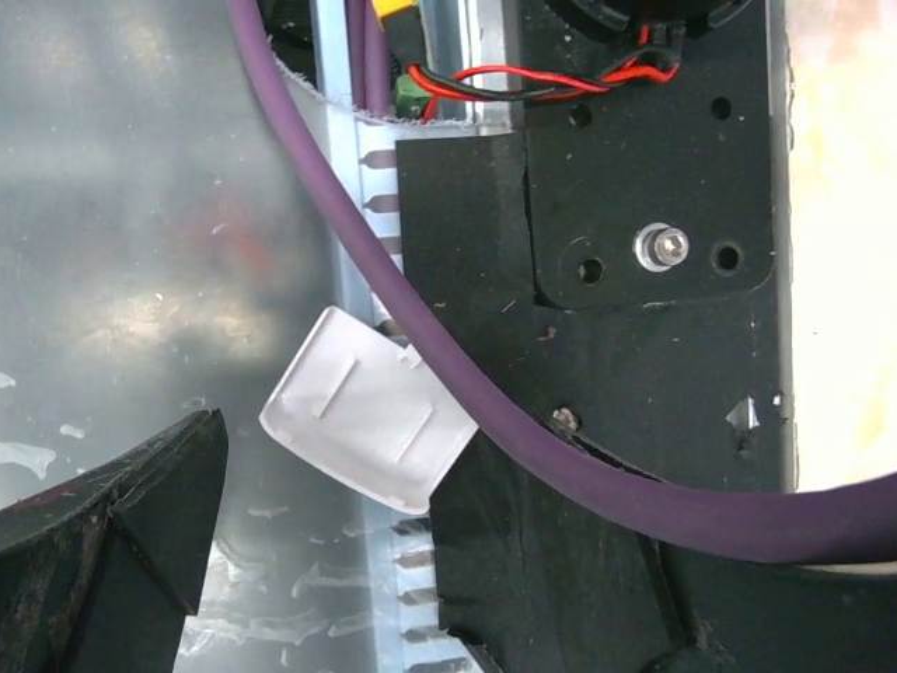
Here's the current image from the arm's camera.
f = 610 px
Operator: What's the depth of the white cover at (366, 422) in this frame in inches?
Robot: 6.1
